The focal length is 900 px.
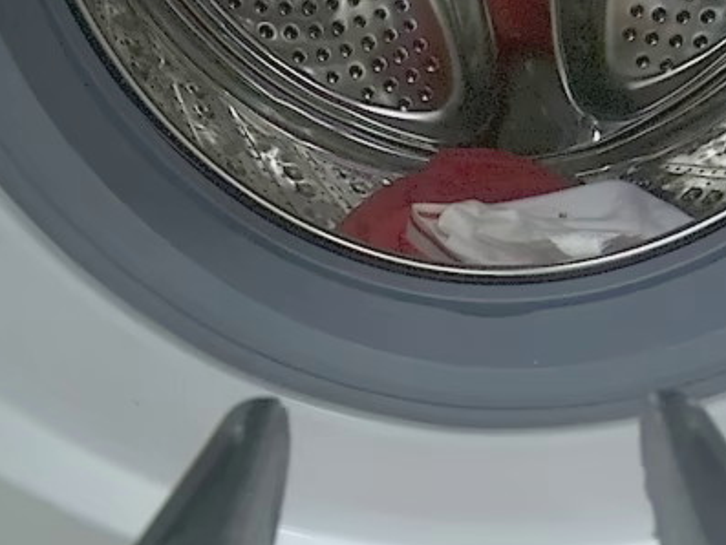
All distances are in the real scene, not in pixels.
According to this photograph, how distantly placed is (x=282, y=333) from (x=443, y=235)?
14.8cm

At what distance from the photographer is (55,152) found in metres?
0.283

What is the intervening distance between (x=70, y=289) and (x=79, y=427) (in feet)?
0.200

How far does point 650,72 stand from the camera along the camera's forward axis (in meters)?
0.630

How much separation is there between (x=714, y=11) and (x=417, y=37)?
20.1 centimetres

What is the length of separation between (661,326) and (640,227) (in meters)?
0.102

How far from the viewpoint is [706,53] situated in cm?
61.3

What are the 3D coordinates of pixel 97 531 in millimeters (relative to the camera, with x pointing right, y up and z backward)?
(-99, -97, -344)

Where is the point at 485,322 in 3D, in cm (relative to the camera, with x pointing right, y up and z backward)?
(4.6, -2.0, -34.4)

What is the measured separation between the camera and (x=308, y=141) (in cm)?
66.3

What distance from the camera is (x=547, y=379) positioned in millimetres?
309

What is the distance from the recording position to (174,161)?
14.21 inches

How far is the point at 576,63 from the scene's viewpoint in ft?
2.087

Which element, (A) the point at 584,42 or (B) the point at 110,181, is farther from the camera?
(A) the point at 584,42

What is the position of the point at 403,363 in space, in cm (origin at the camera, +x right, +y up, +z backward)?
(1.4, -3.2, -31.4)

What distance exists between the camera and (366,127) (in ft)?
2.235

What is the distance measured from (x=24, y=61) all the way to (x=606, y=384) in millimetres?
205

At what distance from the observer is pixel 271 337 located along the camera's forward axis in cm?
31.2

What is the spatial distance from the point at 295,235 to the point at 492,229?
0.324 ft

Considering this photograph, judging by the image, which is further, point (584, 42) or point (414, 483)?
point (584, 42)
